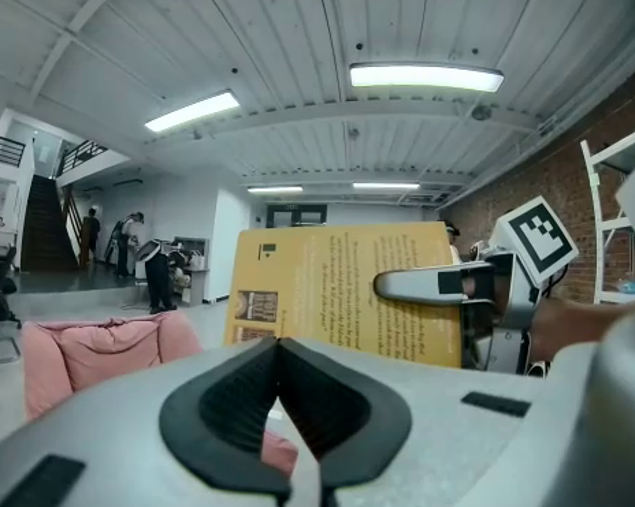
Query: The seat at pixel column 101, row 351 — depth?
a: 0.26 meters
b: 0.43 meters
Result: b: 0.43 meters
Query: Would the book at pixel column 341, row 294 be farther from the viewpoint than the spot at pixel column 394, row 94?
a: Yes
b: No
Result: b: No
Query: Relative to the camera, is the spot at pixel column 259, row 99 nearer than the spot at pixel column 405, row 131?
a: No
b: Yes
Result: b: Yes
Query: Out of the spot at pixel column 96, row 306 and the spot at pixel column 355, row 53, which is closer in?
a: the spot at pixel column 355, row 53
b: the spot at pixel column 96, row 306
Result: a: the spot at pixel column 355, row 53
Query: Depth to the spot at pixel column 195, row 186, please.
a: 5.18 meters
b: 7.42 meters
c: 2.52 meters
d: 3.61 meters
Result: d: 3.61 meters
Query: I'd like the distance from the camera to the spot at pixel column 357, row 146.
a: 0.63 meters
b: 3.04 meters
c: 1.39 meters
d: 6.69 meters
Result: b: 3.04 meters
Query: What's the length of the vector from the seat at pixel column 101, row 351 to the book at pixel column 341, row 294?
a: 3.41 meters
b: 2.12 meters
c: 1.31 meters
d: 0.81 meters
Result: d: 0.81 meters
